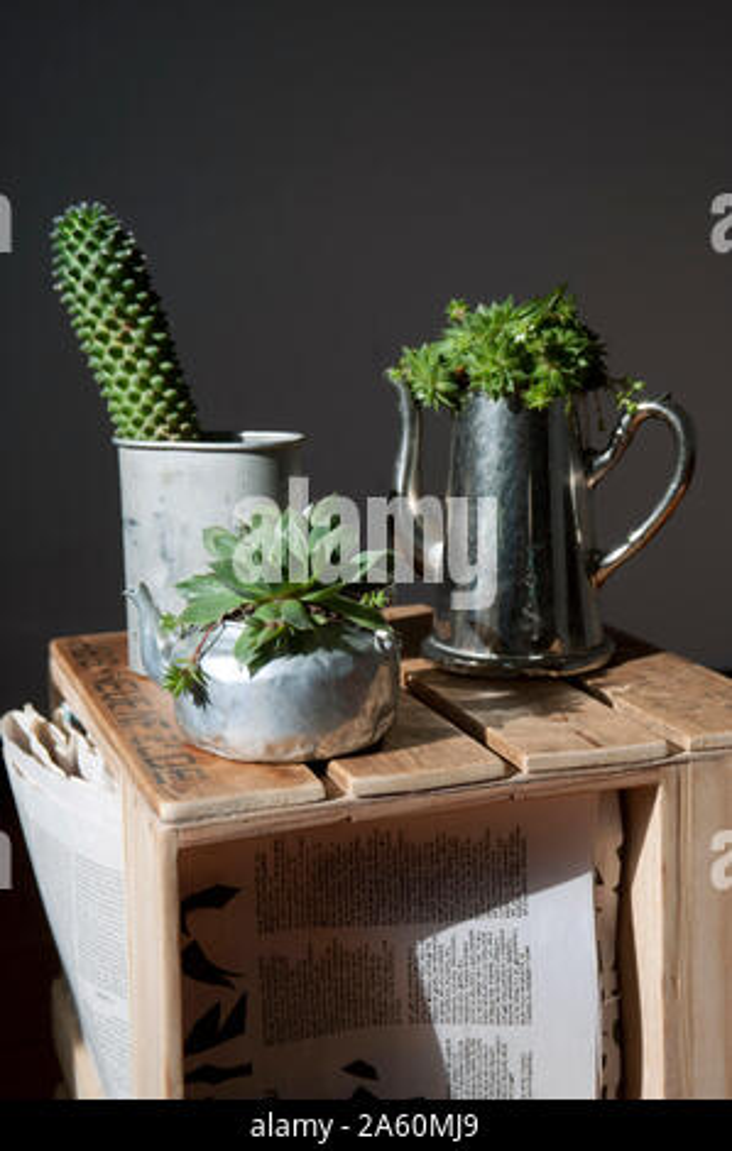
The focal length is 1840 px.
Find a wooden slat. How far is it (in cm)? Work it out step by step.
Location: (162, 743)
Edge pixels: (52, 662), (309, 802)
Size in the image = sqrt((309 - 52)^2 + (802 - 662)^2) = 293 px
Actual size ≈ 17.4 cm
Depth = focal length * actual size / size in the image = 1840 * 17.4 / 293 = 109.3 cm
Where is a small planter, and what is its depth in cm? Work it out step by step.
Location: (280, 691)
Edge pixels: (148, 672), (395, 704)
Size in the image = sqrt((395 - 148)^2 + (704 - 672)^2) = 249 px
Actual size ≈ 14.1 cm
Depth = focal length * actual size / size in the image = 1840 * 14.1 / 249 = 104.2 cm
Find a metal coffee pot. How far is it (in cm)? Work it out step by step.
Location: (522, 532)
Edge pixels: (478, 674), (561, 402)
Size in the image = sqrt((561 - 478)^2 + (674 - 402)^2) = 284 px
Actual size ≈ 18.6 cm
Depth = focal length * actual size / size in the image = 1840 * 18.6 / 284 = 120.5 cm
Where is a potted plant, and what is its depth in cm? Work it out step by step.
Location: (155, 410)
Edge pixels: (82, 204), (204, 557)
Size in the image = sqrt((204 - 82)^2 + (557 - 204)^2) = 373 px
Actual size ≈ 24.7 cm
Depth = focal length * actual size / size in the image = 1840 * 24.7 / 373 = 121.8 cm
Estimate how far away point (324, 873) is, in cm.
112.0
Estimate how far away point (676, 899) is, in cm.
111.9
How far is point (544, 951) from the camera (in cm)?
112.3
